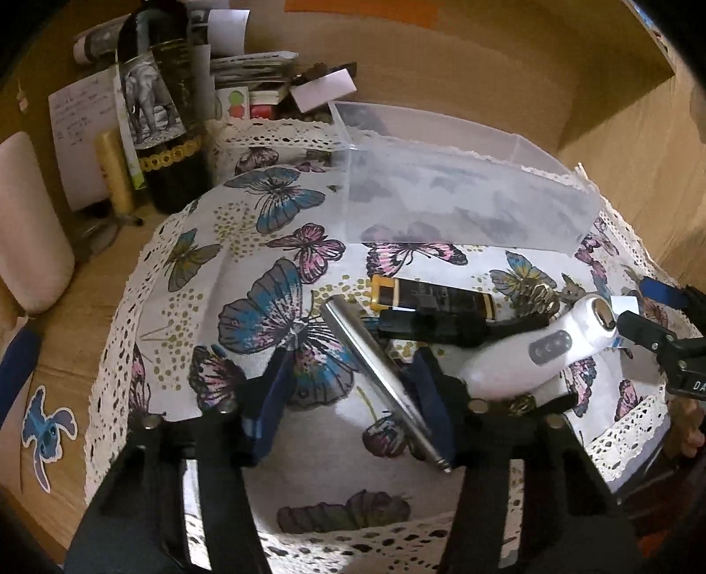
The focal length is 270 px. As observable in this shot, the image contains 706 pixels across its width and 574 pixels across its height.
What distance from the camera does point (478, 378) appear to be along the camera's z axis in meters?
0.113

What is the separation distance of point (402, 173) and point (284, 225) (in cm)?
9.6

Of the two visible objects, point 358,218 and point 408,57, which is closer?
point 358,218

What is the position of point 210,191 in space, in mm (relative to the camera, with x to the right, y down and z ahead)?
(-132, -86, 215)

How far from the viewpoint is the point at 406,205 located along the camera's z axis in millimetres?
169

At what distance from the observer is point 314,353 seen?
131mm

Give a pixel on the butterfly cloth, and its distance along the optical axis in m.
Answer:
(274, 265), 0.167 m

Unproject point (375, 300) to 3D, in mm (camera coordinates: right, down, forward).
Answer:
(12, 9, 152)

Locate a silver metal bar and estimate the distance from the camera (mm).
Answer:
(375,367), 117 mm

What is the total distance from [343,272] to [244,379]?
8.8 cm

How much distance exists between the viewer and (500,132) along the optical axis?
27.0cm

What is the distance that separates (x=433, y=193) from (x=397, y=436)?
0.143 m

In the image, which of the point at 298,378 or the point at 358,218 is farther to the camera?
the point at 358,218

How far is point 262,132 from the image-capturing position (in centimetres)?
24.6

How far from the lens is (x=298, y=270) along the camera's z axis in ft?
0.548

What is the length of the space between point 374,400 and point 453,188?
0.449 feet

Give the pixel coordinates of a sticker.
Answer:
(44, 433)

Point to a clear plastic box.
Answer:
[463, 194]

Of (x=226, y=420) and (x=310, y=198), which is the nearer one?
(x=226, y=420)

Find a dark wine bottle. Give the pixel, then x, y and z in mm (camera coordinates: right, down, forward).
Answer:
[163,111], at (-153, -141, 144)

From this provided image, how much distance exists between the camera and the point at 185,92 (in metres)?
0.151

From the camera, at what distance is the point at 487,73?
29.3cm
